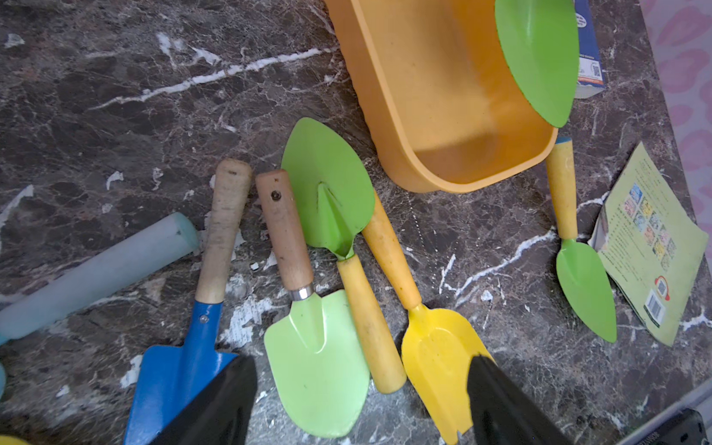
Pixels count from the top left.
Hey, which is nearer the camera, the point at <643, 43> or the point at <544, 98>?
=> The point at <544, 98> sits closer.
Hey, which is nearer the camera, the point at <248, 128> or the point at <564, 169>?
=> The point at <248, 128> sits closer.
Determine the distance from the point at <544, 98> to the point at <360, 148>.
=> approx 14.4 centimetres
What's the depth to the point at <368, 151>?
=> The depth is 25.9 centimetres.
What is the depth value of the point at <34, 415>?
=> Roughly 17.6 centimetres.
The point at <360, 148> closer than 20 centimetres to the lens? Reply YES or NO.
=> NO
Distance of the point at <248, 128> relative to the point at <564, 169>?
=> Approximately 30.6 centimetres.
